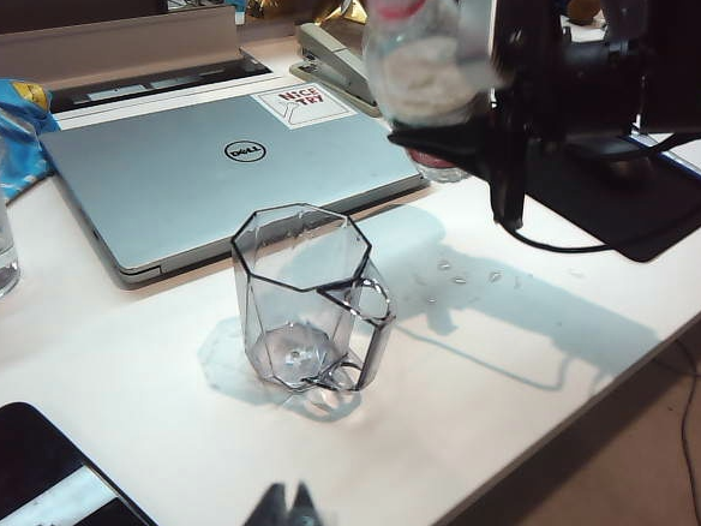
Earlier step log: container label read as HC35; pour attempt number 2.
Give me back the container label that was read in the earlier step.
HC35
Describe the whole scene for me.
A clear, faceted mug with a handle stands on a white desk in front of a closed silver laptop. Above the desk at the upper right, a dark robotic arm or gripper holds a clear container with pale contents. A blue packet, a stapler and a dark mat are also around the desk.
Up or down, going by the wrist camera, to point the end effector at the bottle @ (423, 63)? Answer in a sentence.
In the camera picture, the vertical way to aim at the bottle @ (423, 63) is up.
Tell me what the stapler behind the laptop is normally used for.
Fastening sheets of paper together
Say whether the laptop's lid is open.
No, it's closed.
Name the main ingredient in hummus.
Chickpeas
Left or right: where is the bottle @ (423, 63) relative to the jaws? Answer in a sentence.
To bring the tool in line with the bottle @ (423, 63), nudge it right.
